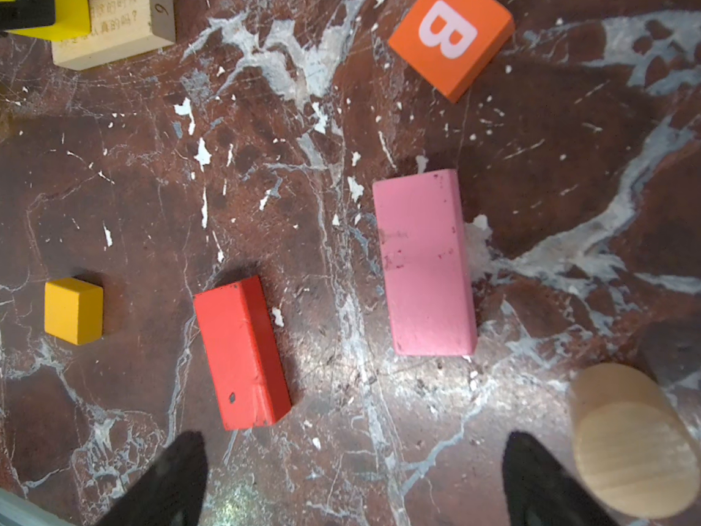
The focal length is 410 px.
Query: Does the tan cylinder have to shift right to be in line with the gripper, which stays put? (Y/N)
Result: N
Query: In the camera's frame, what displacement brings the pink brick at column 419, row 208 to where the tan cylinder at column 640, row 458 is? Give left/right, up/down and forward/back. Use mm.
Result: 53 right, 62 down, 35 back
